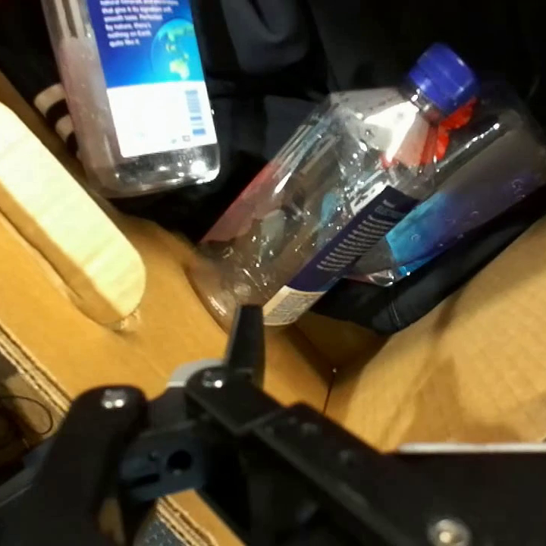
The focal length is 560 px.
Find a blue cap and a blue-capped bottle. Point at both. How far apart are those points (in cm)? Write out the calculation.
Blue cap: at (441, 74), depth ≈ 27.3 cm
Blue-capped bottle: at (346, 177), depth ≈ 28.6 cm
Difference across the image ≈ 6.6 cm
Depth difference = 28.6 - 27.3 = 1.3 cm
Distance = √(difference across the image² + depth difference²) = √(6.6² + 1.3²) = 6.7 cm
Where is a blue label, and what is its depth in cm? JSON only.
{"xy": [390, 205], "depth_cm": 28.8}
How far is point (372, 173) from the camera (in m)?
0.28
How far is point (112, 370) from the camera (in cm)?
21.6
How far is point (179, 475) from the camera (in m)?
0.11
